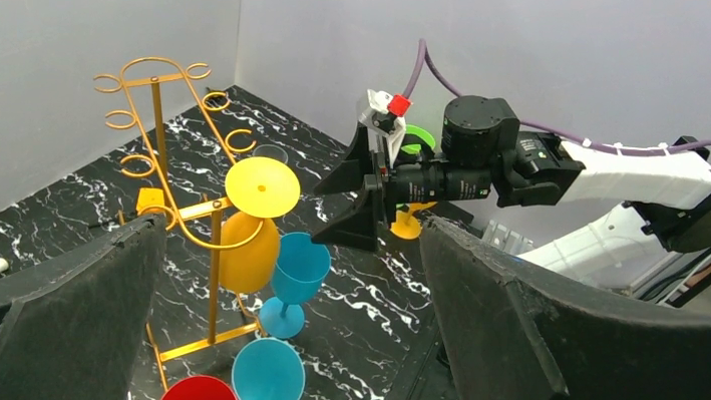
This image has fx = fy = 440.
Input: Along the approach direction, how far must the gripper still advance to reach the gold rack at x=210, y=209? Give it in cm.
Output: ~15.8 centimeters
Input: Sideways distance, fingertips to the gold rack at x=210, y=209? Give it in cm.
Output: 8.2 centimeters left
